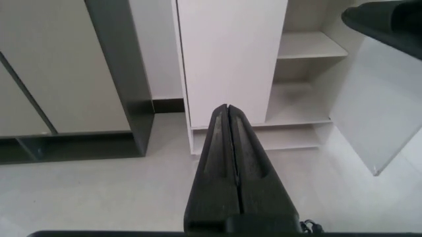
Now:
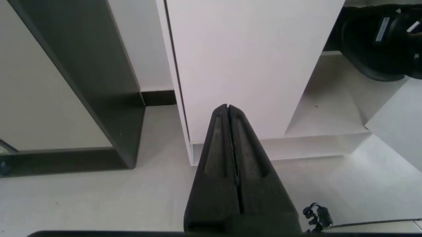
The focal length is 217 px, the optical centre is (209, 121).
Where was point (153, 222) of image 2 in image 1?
[159, 195]
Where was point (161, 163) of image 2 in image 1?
[167, 153]
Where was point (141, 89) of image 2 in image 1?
[153, 97]
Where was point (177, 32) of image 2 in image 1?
[184, 36]
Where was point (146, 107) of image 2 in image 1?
[155, 114]
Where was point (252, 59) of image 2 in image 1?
[233, 55]
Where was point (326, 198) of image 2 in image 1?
[304, 178]
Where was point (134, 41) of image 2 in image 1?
[151, 57]
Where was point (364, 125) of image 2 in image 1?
[328, 115]
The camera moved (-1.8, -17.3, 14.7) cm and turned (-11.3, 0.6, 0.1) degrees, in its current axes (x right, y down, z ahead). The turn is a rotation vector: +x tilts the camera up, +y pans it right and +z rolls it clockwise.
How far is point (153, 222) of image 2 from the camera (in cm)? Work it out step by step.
Same point in image 1: (159, 195)
Lens distortion: small
With the camera's turn undone = (159, 195) rotated by (11.3, -0.6, -0.1) degrees = (159, 150)
Disparity in y = 150 − 222 = -72 px
Pixels from centre = 150 − 121 = 29 px
Depth = (focal length × move down − pixels from centre × move ahead) / disparity = (217 × (-17.3) − 29 × 14.7) / (-72) = (-3754.1 − 426.3) / (-72) = -4180.4 / (-72) = 58.1 cm
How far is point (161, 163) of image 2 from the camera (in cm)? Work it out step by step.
Same point in image 1: (167, 153)
Lens distortion: small
With the camera's turn undone = (167, 153) rotated by (11.3, -0.6, -0.1) degrees = (165, 110)
Disparity in y = 110 − 163 = -53 px
Pixels from centre = 110 − 121 = -11 px
Depth = (focal length × move down − pixels from centre × move ahead) / disparity = (217 × (-17.3) − (-11) × 14.7) / (-53) = (-3754.1 − (-161.7)) / (-53) = -3592.4 / (-53) = 67.8 cm
